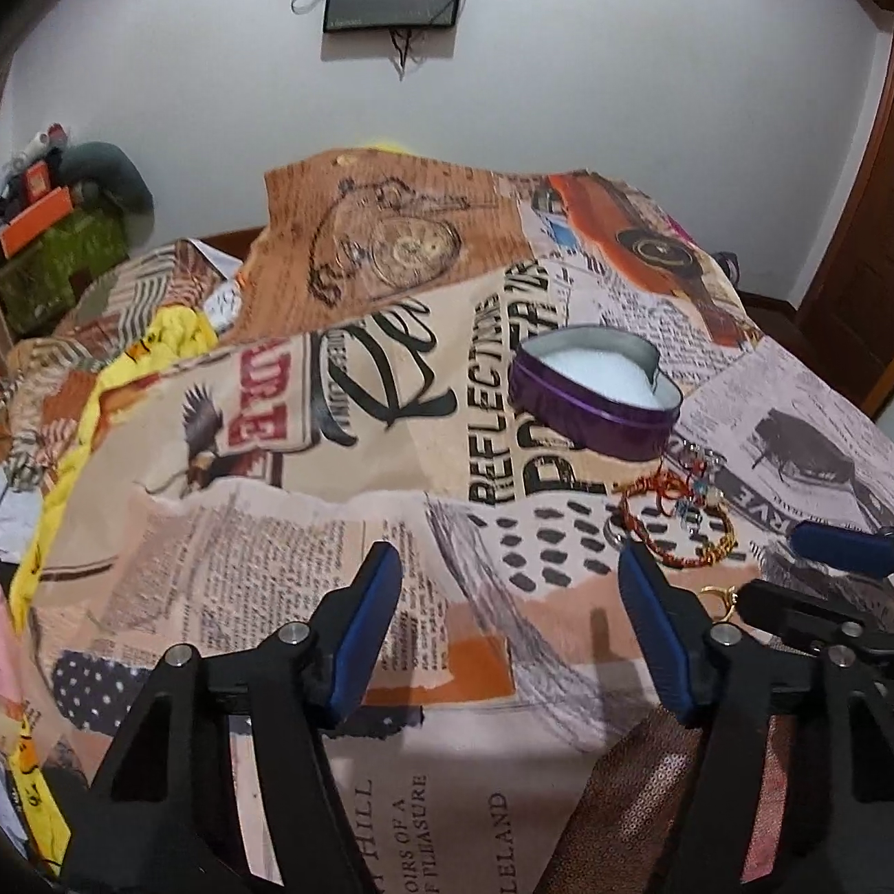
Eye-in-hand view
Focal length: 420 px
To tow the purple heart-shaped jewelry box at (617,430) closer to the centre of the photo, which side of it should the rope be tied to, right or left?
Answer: left
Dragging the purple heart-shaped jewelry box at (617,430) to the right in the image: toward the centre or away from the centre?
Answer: away from the centre
